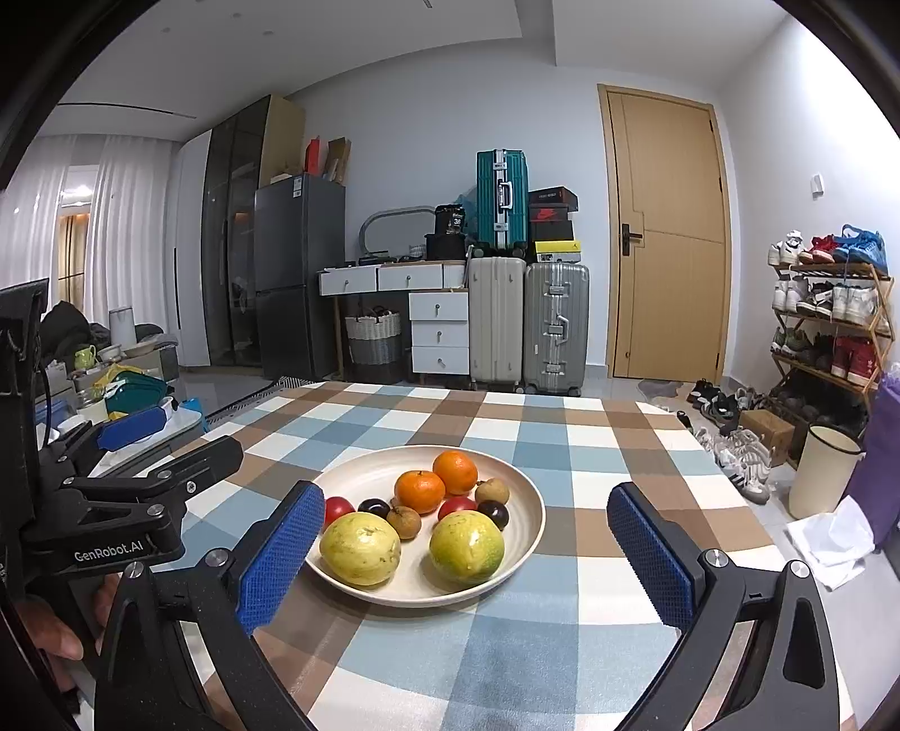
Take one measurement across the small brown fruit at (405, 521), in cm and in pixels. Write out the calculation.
Actual span ≈ 2.7 cm
Endpoints: (394, 506), (416, 535)
Span in pixels = √((416 - 394)² + (535 - 506)²) = 36 px
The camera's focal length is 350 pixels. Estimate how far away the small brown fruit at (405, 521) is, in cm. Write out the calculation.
Distance = focal length × actual span / span in pixels = 350 × 2.7 / 36 = 26.3 cm
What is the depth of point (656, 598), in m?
0.069
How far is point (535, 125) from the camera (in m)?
1.814
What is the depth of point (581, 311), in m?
1.713
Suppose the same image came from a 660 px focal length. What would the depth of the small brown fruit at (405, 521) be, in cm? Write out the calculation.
Distance = focal length × actual span / span in pixels = 660 × 2.7 / 36 = 49.5 cm
